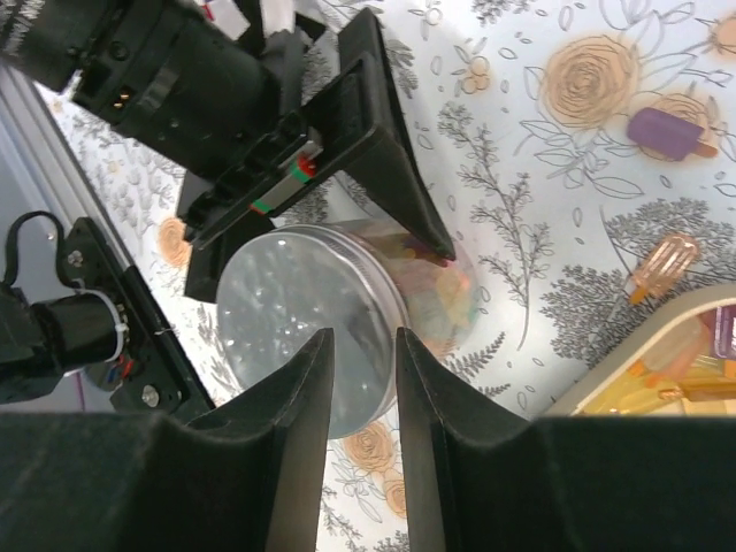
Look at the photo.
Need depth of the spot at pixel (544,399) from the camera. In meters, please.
0.233 meters.

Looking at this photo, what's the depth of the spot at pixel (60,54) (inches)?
5.7 inches.

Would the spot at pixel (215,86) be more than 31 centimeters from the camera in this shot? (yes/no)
No.

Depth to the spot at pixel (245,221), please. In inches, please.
9.2 inches.

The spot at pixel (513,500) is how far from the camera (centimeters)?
3.8 centimeters.

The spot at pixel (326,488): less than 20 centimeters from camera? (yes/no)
No.

